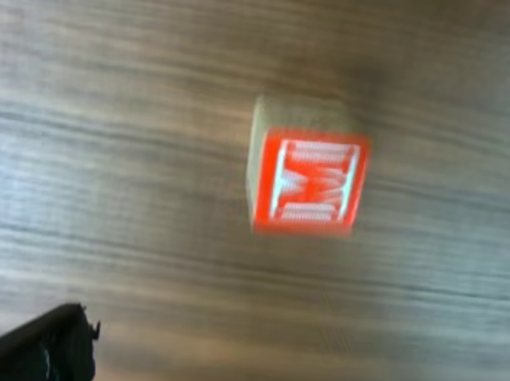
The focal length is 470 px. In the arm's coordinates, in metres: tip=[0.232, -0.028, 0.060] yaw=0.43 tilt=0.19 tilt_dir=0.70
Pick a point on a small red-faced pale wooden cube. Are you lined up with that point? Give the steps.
Small red-faced pale wooden cube: pixel (308, 149)
Where the gripper would land: (289, 222)
Error right in the picture ~ 0.005 m
Error up in the picture ~ 0.023 m
Picture right, in the arm's axes = (cos(yaw), sin(yaw)) = (cos(0.43), sin(0.43)) = (0.909, 0.417)
Picture up, in the arm's axes = (-sin(yaw), cos(yaw)) = (-0.417, 0.909)
Move = error right * picture right + error up * picture up = 0.005 * (0.909, 0.417) + 0.023 * (-0.417, 0.909) = (-0.005, 0.023) m
New position = tip + move = (0.232, -0.028) + (-0.005, 0.023) = (0.227, -0.005) m
Length of the move = sqrt((-0.005)**2 + 0.023**2) = 0.024 m
Lined up (within 0.02 m)? 0.024 >= 0.02, so no
